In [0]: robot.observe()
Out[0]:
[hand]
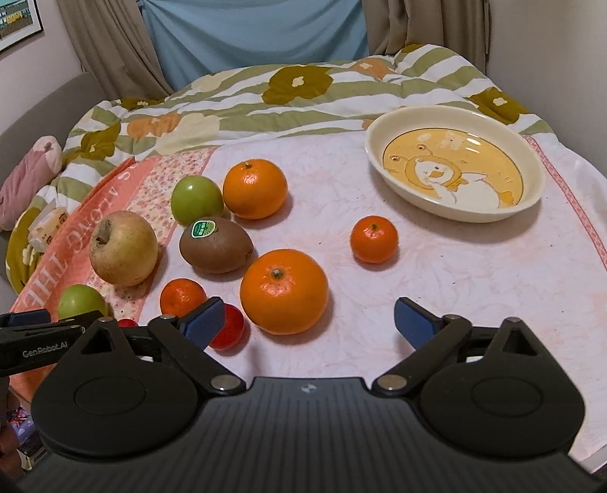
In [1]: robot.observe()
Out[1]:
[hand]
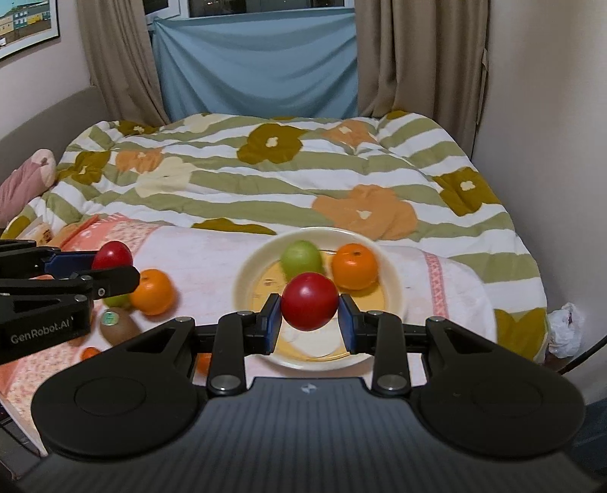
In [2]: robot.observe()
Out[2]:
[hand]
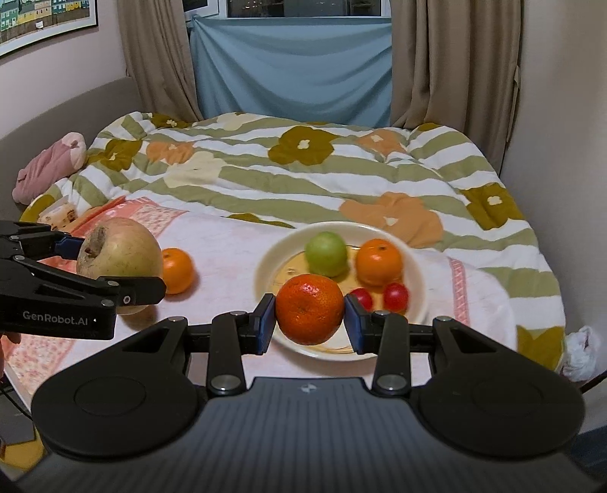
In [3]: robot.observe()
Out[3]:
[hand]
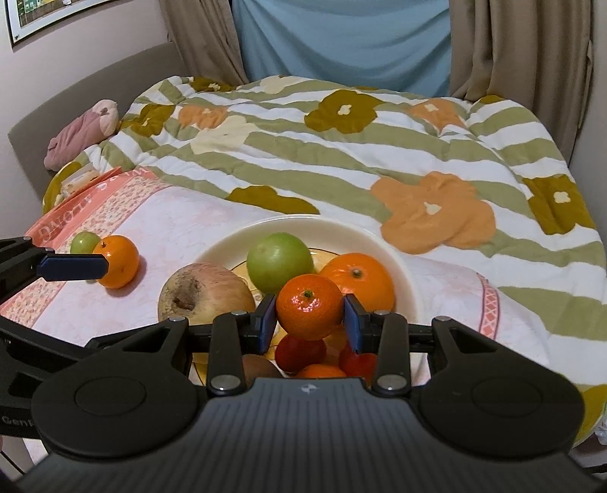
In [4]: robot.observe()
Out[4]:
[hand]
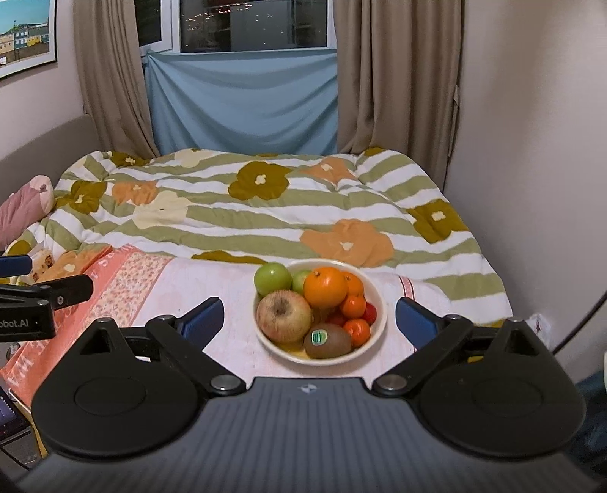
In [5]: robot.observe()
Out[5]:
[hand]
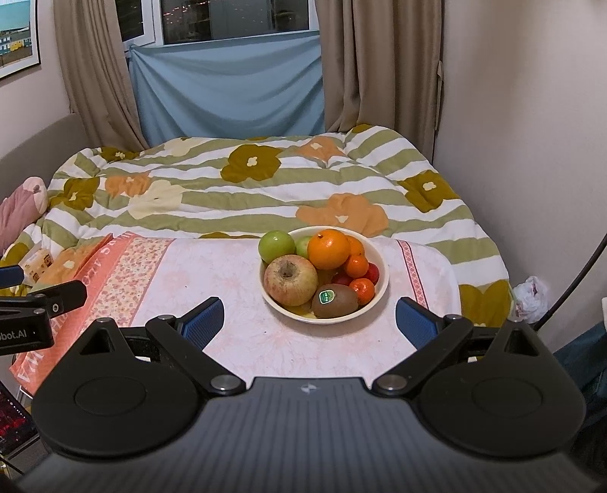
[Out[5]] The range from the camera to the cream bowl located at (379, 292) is 37.9 cm.
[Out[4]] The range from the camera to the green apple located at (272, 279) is 39.9 cm.
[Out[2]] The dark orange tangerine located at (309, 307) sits 12.7 cm from the camera.
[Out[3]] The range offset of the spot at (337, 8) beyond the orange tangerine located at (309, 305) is 90.8 cm.
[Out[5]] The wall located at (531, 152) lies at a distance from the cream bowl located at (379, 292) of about 80.6 cm.
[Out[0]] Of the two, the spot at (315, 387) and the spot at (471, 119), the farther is the spot at (471, 119).
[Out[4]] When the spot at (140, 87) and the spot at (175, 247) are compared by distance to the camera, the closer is the spot at (175, 247).
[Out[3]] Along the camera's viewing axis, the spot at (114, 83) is 101.5 cm out.
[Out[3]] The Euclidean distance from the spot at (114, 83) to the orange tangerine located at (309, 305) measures 153.0 cm.
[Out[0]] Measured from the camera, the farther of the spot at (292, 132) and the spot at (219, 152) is the spot at (292, 132).
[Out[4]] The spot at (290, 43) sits 128.4 cm from the camera.
